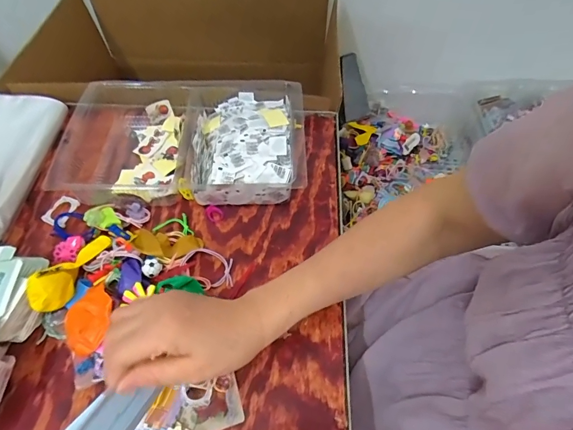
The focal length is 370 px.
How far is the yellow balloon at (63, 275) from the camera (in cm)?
42.0
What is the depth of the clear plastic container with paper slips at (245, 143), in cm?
53.4
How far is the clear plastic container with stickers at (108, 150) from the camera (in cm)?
53.6
